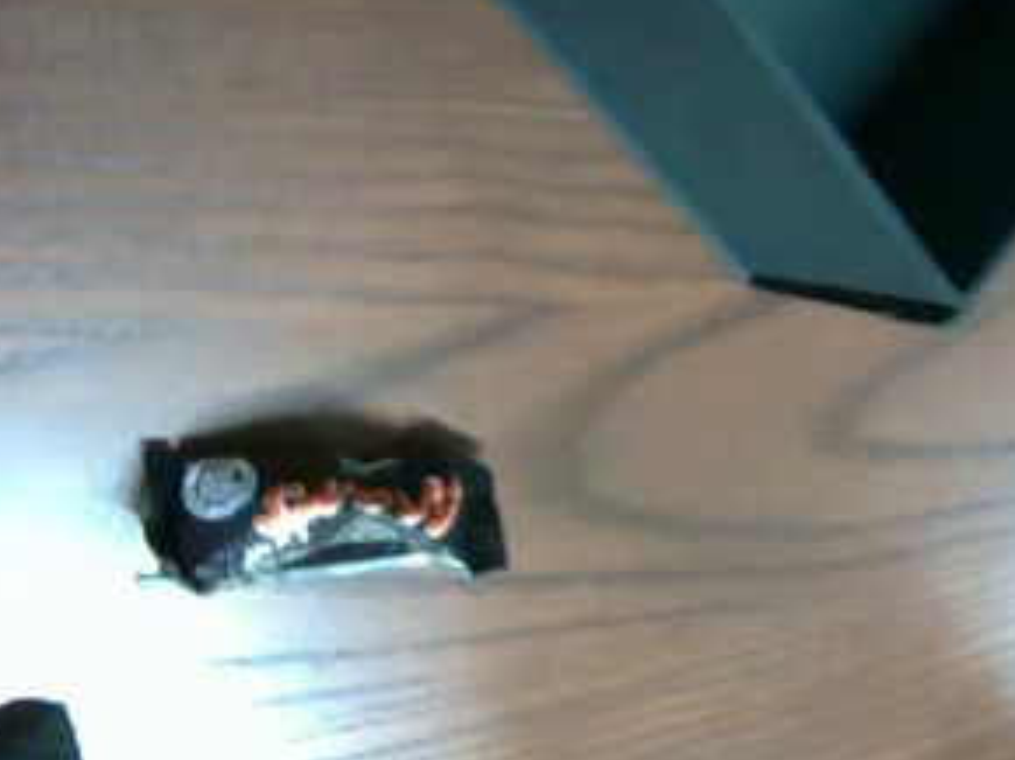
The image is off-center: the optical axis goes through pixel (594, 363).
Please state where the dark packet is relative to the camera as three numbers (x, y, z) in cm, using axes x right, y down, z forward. -7.1, 3.2, 24.3
